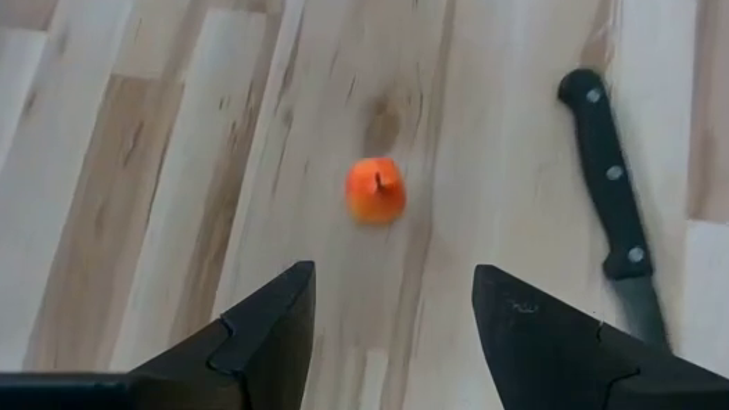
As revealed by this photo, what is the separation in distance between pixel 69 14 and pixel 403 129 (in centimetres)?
20.4

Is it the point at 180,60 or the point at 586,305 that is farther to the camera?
the point at 180,60

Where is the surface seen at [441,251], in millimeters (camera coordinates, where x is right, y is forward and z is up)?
(38, 222, -23)

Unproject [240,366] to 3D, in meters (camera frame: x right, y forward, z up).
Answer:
(-0.017, 0.059, -0.022)

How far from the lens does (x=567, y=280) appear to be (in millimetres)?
218

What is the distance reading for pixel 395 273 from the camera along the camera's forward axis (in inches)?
8.67

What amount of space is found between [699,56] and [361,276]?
0.700 feet

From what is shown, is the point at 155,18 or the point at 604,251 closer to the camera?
the point at 604,251

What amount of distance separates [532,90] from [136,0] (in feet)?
0.75

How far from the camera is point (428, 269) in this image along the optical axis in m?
0.22

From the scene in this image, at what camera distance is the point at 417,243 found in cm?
22.3

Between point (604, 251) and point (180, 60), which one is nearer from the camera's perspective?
point (604, 251)

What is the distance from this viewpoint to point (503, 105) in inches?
9.35

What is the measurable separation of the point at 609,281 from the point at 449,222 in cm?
8.0

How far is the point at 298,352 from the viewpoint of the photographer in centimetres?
8.7

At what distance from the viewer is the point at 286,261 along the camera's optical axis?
0.22m

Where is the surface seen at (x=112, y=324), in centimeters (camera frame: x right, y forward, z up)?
(-12.5, 21.7, -6.0)

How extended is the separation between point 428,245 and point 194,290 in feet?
0.39

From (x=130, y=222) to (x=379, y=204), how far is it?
130 mm

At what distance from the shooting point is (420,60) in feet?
0.80

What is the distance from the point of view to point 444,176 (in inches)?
9.06
